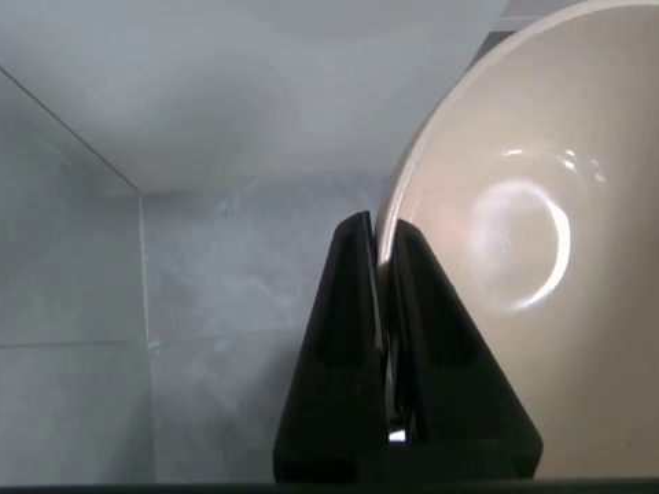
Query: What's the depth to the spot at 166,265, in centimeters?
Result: 74.0 cm.
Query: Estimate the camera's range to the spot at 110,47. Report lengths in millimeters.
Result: 352 mm.
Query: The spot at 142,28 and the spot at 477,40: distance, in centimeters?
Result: 28.7 cm.
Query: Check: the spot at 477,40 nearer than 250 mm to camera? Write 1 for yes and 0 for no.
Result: 0
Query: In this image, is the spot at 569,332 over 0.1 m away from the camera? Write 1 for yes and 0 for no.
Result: 1
